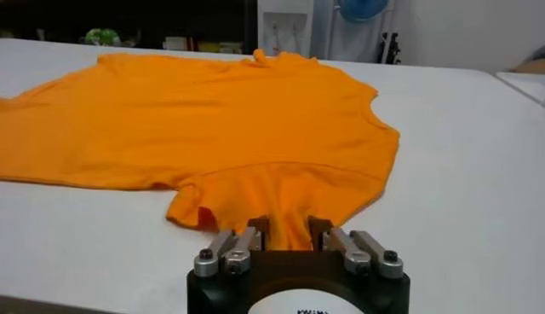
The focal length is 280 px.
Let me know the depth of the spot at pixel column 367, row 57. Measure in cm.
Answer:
About 185.7 cm
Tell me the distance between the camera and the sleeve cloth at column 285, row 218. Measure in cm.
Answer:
About 23.5 cm
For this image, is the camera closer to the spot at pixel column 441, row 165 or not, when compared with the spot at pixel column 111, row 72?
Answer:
Yes
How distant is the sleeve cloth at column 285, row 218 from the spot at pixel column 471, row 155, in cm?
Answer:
About 24.4 cm
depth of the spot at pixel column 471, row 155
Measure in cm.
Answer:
About 32.6 cm
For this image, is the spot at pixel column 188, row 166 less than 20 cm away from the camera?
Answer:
No
